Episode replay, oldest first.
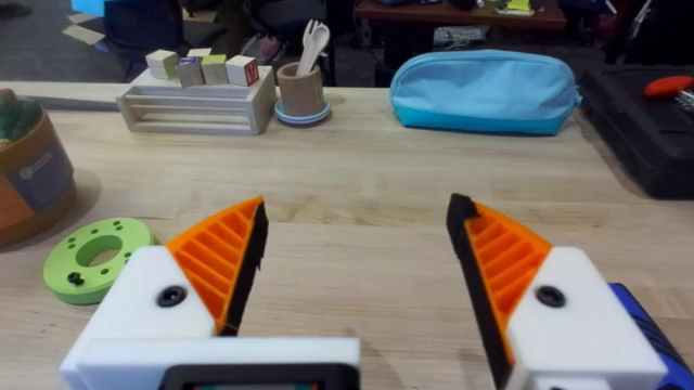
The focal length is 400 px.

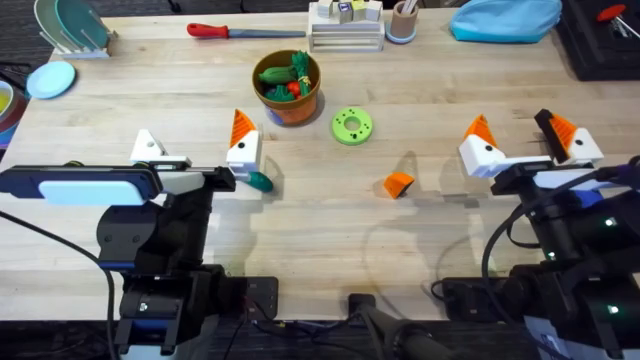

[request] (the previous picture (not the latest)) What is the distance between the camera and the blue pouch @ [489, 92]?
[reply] 50.3cm
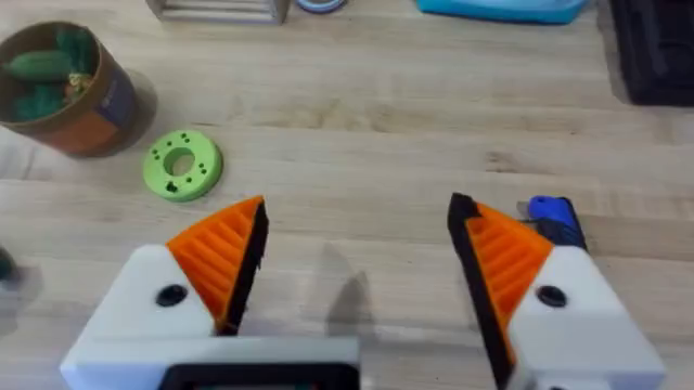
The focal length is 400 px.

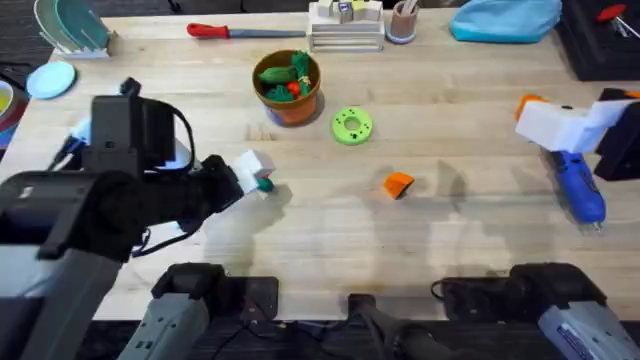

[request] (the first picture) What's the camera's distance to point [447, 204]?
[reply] 42.3cm
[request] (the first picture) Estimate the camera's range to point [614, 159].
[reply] 47.9cm
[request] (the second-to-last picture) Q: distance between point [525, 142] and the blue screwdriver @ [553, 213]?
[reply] 10.5cm
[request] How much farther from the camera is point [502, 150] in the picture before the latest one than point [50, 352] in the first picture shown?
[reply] 17.4cm
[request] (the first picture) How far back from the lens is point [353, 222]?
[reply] 40.3cm
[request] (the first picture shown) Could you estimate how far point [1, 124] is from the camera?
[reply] 36.5cm
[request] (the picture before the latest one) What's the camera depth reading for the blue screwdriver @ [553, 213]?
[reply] 40.8cm
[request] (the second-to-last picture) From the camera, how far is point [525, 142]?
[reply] 47.5cm
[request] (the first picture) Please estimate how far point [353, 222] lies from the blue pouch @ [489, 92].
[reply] 25.5cm
